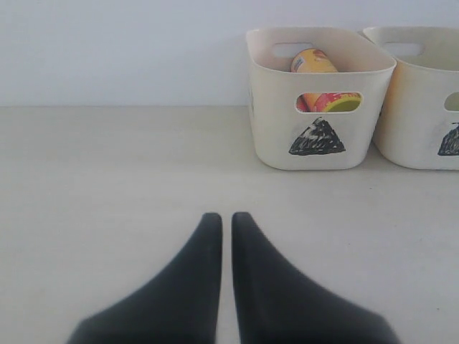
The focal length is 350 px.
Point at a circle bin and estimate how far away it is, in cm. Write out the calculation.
Pixel: (335, 139)
Edges: (251, 98), (384, 98)
Span in the image = 384 - 251 = 133 px
Actual span: about 16.3 cm
Depth = focal length * actual span / span in the image = 350 * 16.3 / 133 = 42.9 cm
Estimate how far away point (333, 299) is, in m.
0.066
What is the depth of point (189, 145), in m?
0.556
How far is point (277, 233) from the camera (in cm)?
38.6
